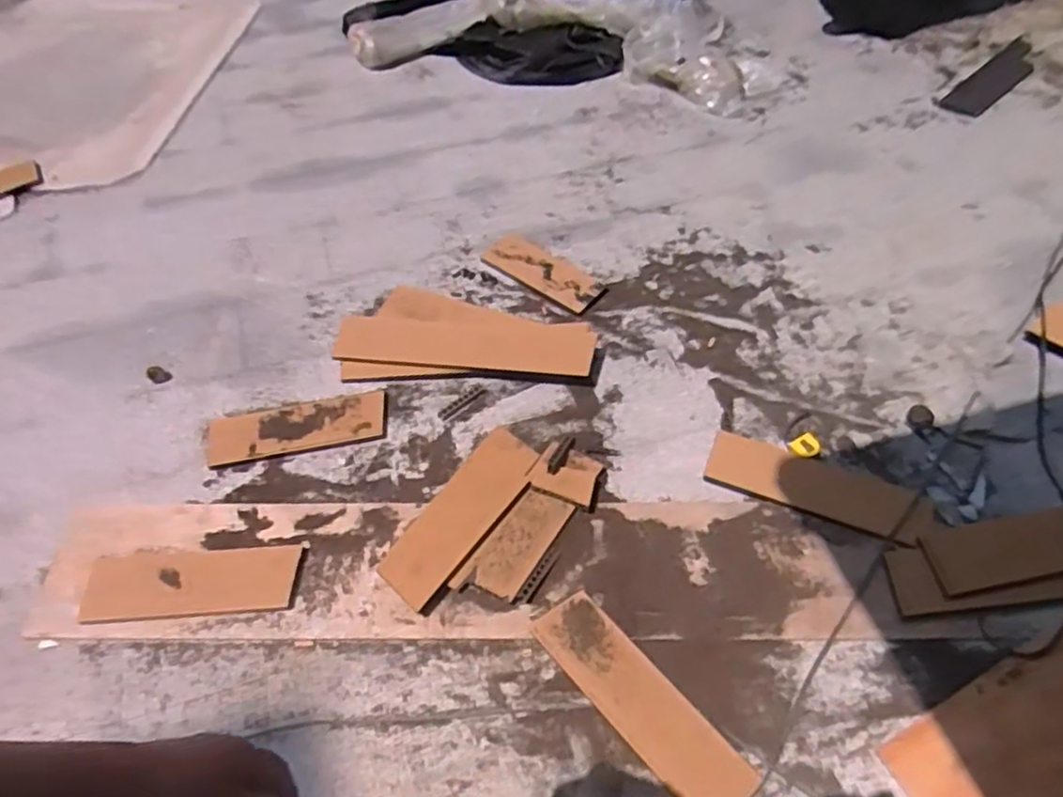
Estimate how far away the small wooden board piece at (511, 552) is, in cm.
158.3
